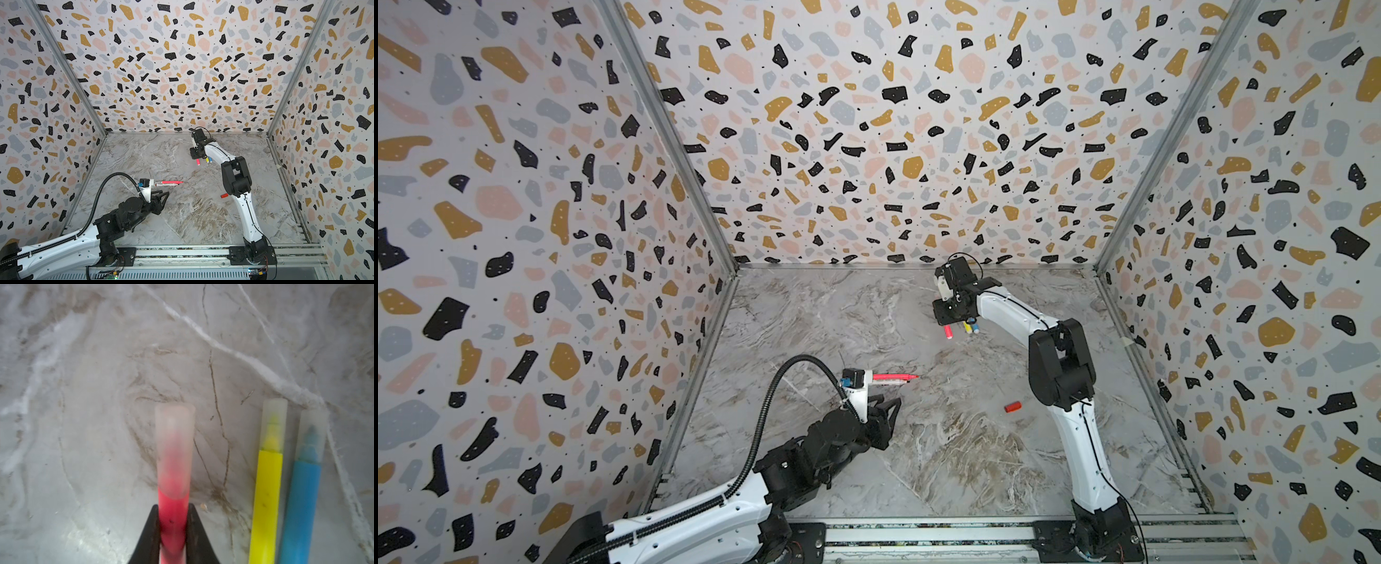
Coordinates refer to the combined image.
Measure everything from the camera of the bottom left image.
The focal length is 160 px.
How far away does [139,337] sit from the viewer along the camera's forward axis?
0.129 m

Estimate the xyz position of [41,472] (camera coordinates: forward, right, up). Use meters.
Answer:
(0.121, -0.121, -0.038)

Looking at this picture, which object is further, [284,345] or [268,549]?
[284,345]

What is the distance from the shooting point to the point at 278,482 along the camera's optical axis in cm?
11.2

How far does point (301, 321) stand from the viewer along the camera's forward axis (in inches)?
5.26

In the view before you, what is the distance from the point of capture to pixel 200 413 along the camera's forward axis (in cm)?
12.7

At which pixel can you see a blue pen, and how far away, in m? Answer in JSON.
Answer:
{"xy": [303, 497], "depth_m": 0.112}

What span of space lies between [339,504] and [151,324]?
195 mm

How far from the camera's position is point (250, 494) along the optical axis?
0.123 meters

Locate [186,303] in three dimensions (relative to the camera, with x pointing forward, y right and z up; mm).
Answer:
(132, -2, 95)

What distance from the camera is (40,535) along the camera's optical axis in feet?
0.389

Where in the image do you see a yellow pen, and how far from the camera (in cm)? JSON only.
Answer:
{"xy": [266, 490], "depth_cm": 11.1}

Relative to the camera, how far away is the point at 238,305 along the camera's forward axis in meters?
0.133

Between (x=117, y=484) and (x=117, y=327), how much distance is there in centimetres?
12.4

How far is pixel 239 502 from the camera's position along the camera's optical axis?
0.401 ft

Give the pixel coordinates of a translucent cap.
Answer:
(174,442)

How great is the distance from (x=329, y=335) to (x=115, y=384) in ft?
0.572

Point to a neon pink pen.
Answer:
(173, 502)

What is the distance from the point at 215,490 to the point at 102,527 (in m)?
0.093
